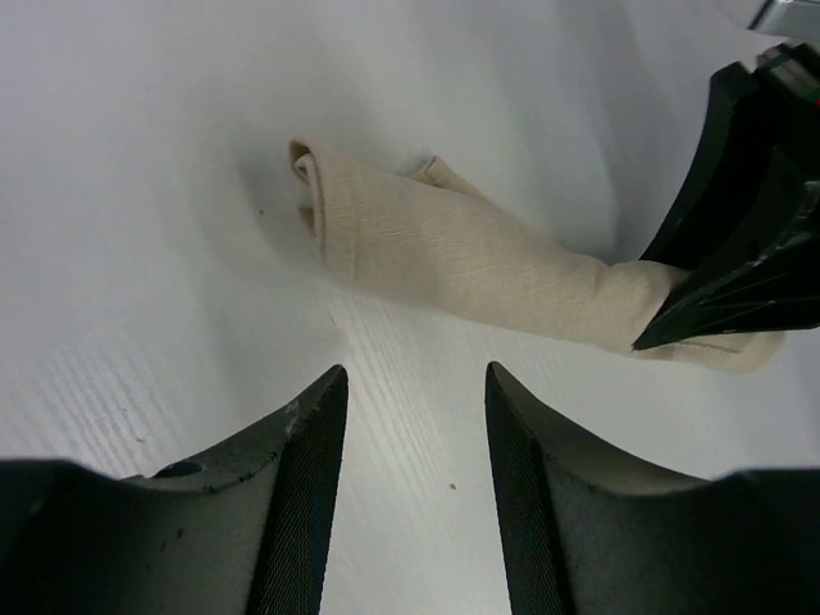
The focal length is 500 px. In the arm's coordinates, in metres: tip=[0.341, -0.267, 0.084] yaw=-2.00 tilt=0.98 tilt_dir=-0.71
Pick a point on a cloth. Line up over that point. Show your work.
Cloth: pixel (419, 237)
Spot straight below the gripper: (347, 359)
Offset right in the image ≈ 0.020 m
Offset up in the image ≈ 0.049 m
Image right, in the arm's axes = (cos(yaw), sin(yaw)) = (cos(-2.00), sin(-2.00)) = (-0.416, -0.909)
Image up, in the arm's axes = (-sin(yaw), cos(yaw)) = (0.909, -0.416)
Move = offset right × image right + offset up × image up = 0.020 × (-0.416, -0.909) + 0.049 × (0.909, -0.416) = (0.036, -0.039) m
Target = tip + move = (0.341, -0.267) + (0.036, -0.039) = (0.377, -0.306) m
Distance to move = √(0.036² + (-0.039)²) = 0.053 m
Already lined up (within 0.02 m)? 0.053 ≥ 0.02, so no
